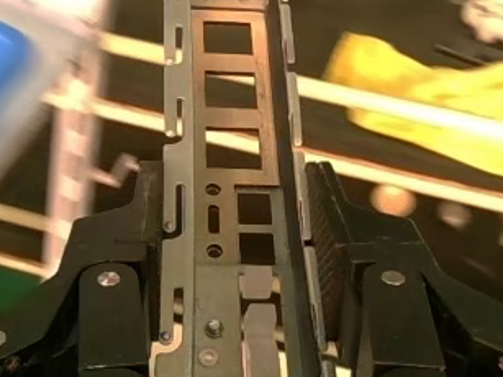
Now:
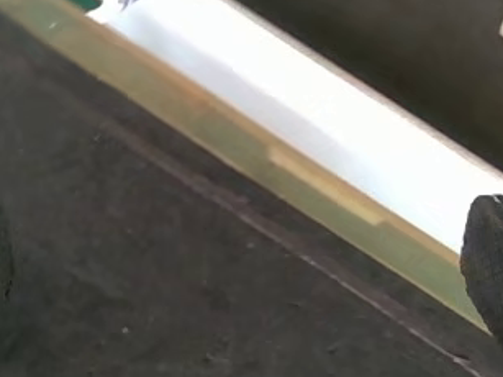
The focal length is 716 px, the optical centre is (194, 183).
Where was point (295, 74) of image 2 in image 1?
hidden
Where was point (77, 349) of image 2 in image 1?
out of view
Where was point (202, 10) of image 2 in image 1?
hidden
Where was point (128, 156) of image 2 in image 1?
out of view
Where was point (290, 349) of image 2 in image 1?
out of view
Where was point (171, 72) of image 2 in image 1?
out of view
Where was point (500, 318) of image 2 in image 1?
on the gripper
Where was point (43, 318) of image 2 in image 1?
out of view
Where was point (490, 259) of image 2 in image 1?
on the gripper
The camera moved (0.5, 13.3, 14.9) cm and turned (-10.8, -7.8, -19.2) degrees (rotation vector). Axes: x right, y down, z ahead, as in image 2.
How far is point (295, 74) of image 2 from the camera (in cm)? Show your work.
Same point in image 1: hidden, so can't triangulate
Depth ≈ 54.7 cm
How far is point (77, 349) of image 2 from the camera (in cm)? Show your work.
Same point in image 1: out of view, so can't triangulate
Depth ≈ 31.4 cm
